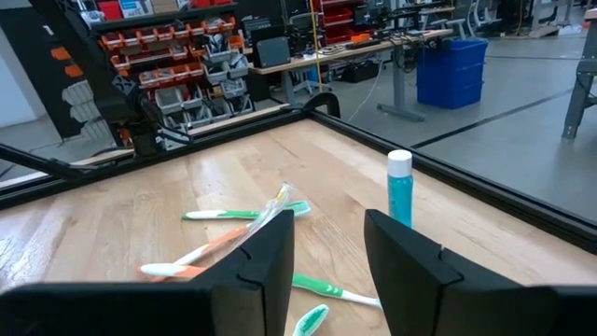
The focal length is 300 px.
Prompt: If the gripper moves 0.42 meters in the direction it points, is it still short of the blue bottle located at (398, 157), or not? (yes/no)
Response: no

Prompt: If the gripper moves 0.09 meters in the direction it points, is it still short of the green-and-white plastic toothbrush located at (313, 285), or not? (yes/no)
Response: yes

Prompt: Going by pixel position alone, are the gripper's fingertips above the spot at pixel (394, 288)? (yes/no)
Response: Yes.

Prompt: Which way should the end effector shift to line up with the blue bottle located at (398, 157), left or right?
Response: The answer is right.

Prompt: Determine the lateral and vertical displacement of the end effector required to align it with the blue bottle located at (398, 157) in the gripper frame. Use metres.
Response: You'd move 0.085 meters right and 0.036 meters down.

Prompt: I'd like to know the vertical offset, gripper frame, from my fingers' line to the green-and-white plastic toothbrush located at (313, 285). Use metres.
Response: That's 0.139 meters down, gripper frame.

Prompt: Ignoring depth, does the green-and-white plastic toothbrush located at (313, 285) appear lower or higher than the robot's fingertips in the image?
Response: In the image, the green-and-white plastic toothbrush located at (313, 285) appears lower than the robot's fingertips.

